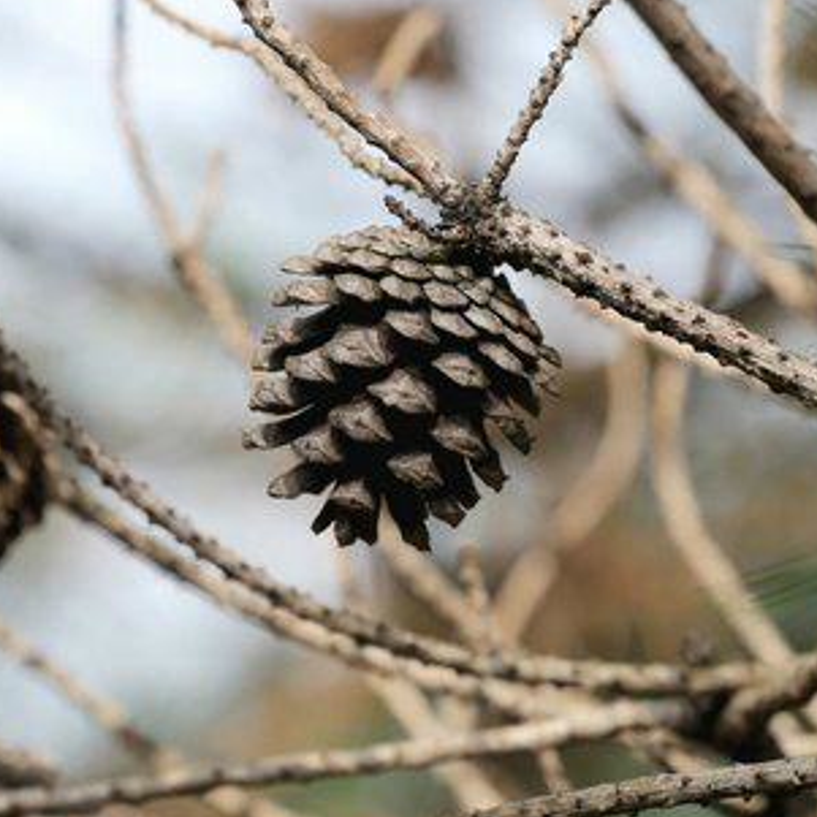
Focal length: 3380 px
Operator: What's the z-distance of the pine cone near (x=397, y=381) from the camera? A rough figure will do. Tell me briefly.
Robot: 540 mm, roughly.
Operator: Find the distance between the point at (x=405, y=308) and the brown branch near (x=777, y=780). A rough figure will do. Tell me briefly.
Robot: Straight line: 96 mm.
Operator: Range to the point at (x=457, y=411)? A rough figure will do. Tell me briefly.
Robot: Roughly 546 mm.
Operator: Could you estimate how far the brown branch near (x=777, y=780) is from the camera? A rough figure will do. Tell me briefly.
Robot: Approximately 515 mm.
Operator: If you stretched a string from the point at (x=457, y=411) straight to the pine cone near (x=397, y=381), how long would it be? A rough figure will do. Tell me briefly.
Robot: Roughly 12 mm in a straight line.
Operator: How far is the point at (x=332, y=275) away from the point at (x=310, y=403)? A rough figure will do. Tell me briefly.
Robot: Roughly 21 mm in a straight line.
